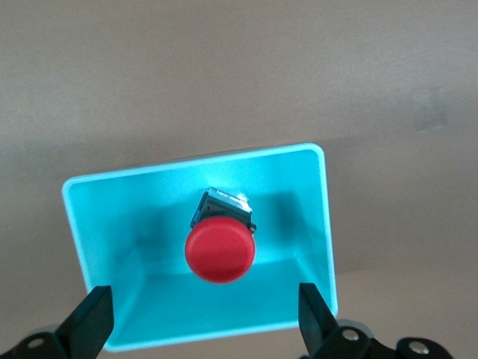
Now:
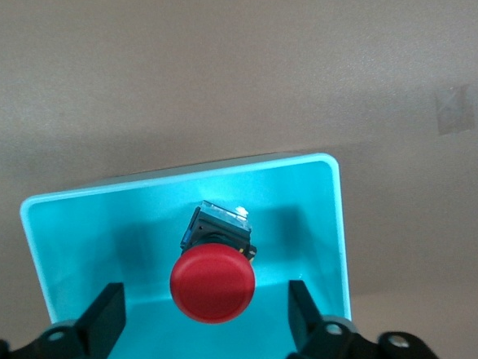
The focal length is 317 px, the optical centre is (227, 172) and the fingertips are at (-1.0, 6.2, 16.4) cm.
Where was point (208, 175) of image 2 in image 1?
[215, 161]
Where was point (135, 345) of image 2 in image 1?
[153, 308]
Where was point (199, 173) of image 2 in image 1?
[207, 159]
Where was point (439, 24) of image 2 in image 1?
[415, 35]
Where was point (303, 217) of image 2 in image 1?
[297, 202]
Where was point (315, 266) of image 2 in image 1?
[307, 246]
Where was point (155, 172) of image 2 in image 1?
[168, 161]
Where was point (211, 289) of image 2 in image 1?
[219, 253]
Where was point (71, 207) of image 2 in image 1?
[99, 190]
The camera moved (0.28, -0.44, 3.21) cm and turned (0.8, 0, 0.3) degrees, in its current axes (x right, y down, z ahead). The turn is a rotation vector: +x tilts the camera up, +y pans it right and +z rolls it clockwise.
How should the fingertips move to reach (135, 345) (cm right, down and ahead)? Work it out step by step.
In image 1: (153, 308)
Lens distortion: small
With the camera's turn undone = (153, 308) rotated by (-0.8, 0, -0.3) degrees = (153, 314)
Disparity in y = 314 − 345 = -31 px
Pixels from centre = 314 − 172 = 142 px
Depth = (focal length × move down − pixels from centre × move ahead) ÷ disparity = (317 × (-0.44) − 142 × 3.21) ÷ (-31) = (-139.48 − 455.82) ÷ (-31) = -595.3 ÷ (-31) = 19.2 cm
Right of the camera = (x − centre x) × depth ÷ focal length = (135 − 227) × 19.2 ÷ 317 = -5.6 cm
Down from the camera = (y − centre y) × depth ÷ focal length = (345 − 172) × 19.2 ÷ 317 = 10.5 cm
From the fingertips = (right, down, depth) − fingertips = (-5.6, 10.5, 19.2) − (-1.0, 6.2, 16.4) = (-4.6, 4.3, 2.8) cm
If I closed now, would that point be between the fingertips? no
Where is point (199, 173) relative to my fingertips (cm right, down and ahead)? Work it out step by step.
In image 1: (207, 159)
Lens distortion: small
With the camera's turn undone = (207, 159) rotated by (-0.8, 0, -0.3) degrees = (207, 164)
Disparity in y = 164 − 173 = -9 px, too small to triangulate
Depth by eye ≈ 16.7 cm
Right of the camera = (x − centre x) × depth ÷ focal length = (199 − 227) × 16.7 ÷ 317 = -1.5 cm
Down from the camera = (y − centre y) × depth ÷ focal length = (173 − 172) × 16.7 ÷ 317 = 0.1 cm
From the fingertips = (right, down, depth) − fingertips = (-1.5, 0.1, 16.7) − (-1.0, 6.2, 16.4) = (-0.5, -6.1, 0.3) cm
If I closed now, would that point be between the fingertips? no
